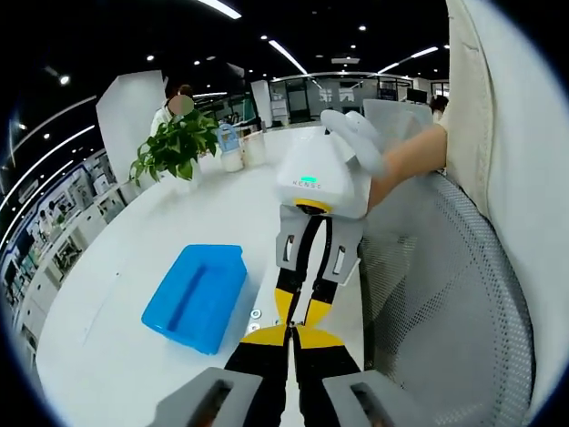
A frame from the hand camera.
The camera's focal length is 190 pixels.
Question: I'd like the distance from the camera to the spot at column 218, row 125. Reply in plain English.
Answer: From the lens, the spot at column 218, row 125 is about 68.2 cm away.

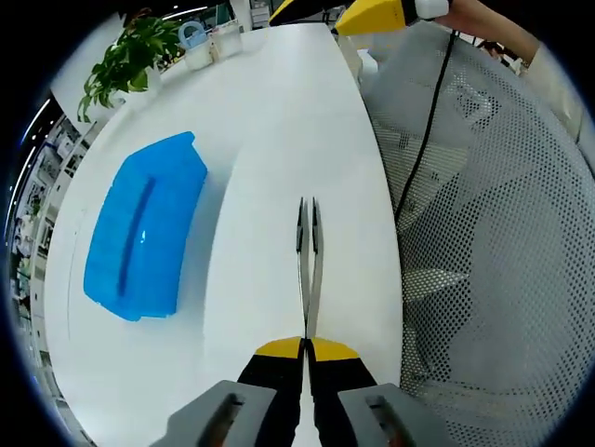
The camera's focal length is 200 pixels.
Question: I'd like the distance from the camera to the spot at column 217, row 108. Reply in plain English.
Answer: From the lens, the spot at column 217, row 108 is about 23.5 cm away.

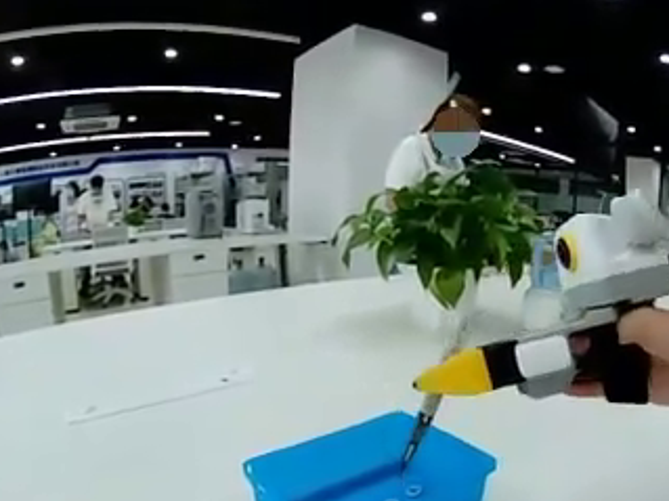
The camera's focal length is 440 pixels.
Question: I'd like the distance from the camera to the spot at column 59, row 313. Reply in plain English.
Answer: From the lens, the spot at column 59, row 313 is about 254.7 cm away.

